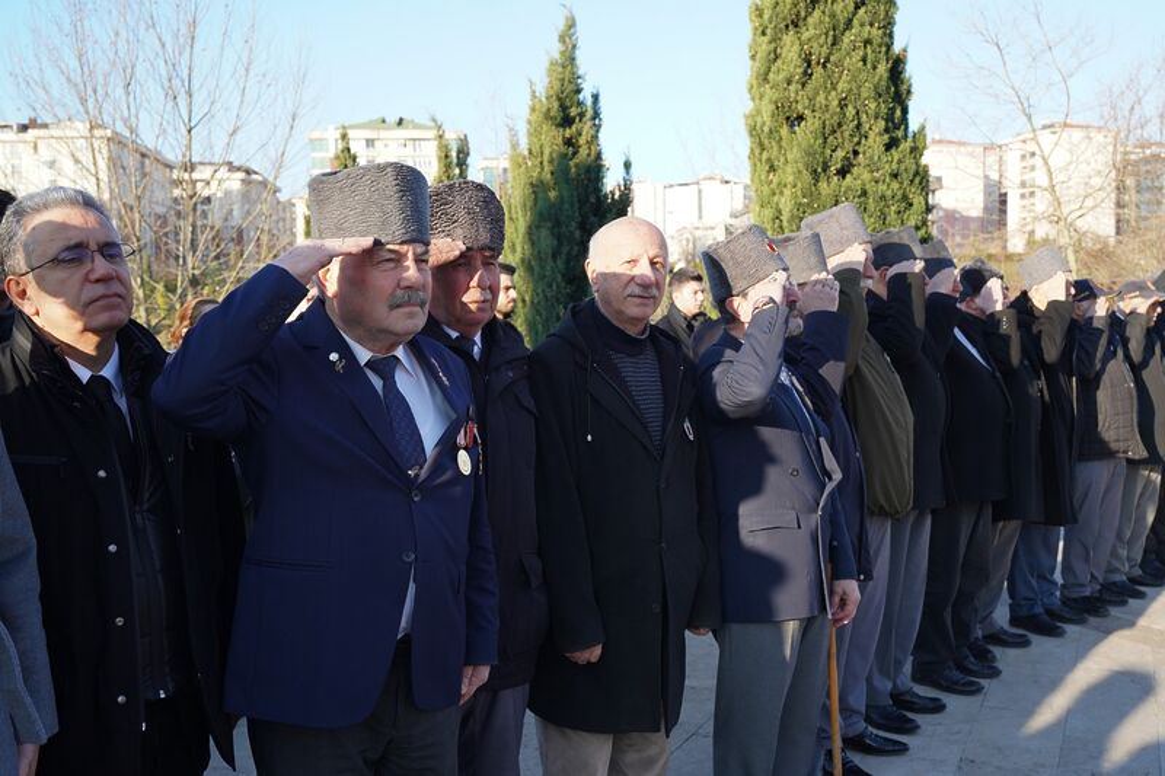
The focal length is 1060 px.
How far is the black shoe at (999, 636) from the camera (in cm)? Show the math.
Opposite edges: (976, 635), (1031, 640)
True size parallel to the image plane ≈ 36.0 cm
Apparent size = sqrt((1031 - 976)^2 + (640 - 635)^2) = 55 px
Depth = focal length * true size / apparent size = 1060 * 36.0 / 55 = 693.8 cm
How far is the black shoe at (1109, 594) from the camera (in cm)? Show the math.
Opposite edges: (1097, 590), (1125, 605)
True size parallel to the image plane ≈ 24.3 cm
Apparent size = sqrt((1125 - 1097)^2 + (605 - 590)^2) = 32 px
Depth = focal length * true size / apparent size = 1060 * 24.3 / 32 = 804.9 cm
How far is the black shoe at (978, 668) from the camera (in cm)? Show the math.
Opposite edges: (955, 662), (999, 676)
True size parallel to the image plane ≈ 26.9 cm
Apparent size = sqrt((999 - 955)^2 + (676 - 662)^2) = 46 px
Depth = focal length * true size / apparent size = 1060 * 26.9 / 46 = 619.9 cm
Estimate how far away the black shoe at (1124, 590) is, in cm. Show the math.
Opposite edges: (1102, 590), (1146, 592)
True size parallel to the image plane ≈ 33.1 cm
Apparent size = sqrt((1146 - 1102)^2 + (592 - 590)^2) = 44 px
Depth = focal length * true size / apparent size = 1060 * 33.1 / 44 = 797.4 cm
